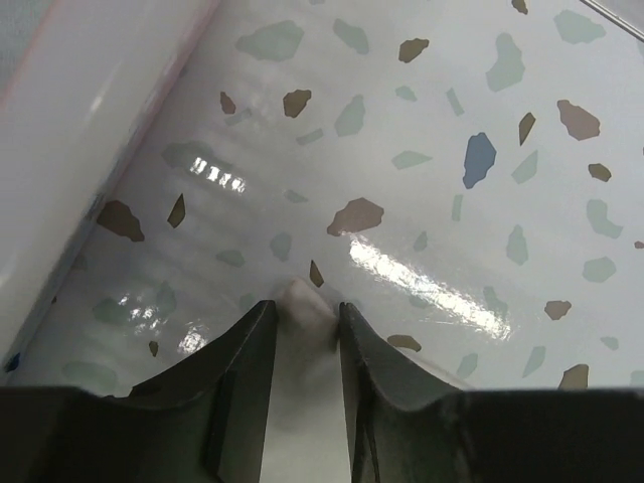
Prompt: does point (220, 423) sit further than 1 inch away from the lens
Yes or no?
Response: yes

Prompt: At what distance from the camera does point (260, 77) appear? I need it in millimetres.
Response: 146 millimetres

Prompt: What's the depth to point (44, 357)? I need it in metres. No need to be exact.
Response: 0.15 metres

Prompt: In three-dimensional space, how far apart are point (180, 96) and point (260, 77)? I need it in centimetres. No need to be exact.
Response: 3 centimetres

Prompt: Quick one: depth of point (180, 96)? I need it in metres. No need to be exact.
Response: 0.14 metres

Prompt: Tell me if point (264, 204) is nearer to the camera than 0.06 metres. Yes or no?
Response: no

